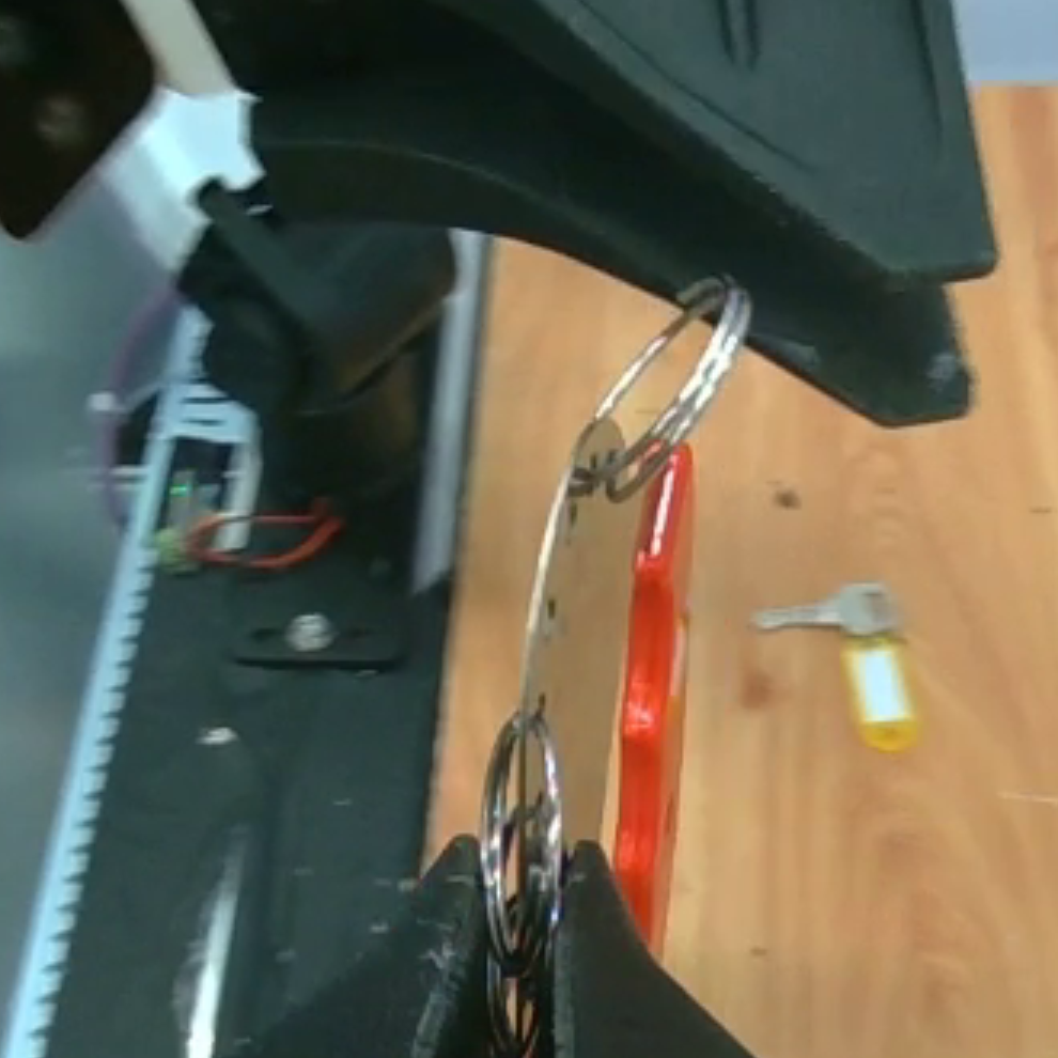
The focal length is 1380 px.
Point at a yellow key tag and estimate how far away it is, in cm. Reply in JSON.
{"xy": [873, 662], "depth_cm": 51.5}
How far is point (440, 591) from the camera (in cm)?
53.6
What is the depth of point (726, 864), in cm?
47.9
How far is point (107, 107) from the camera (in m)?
0.233
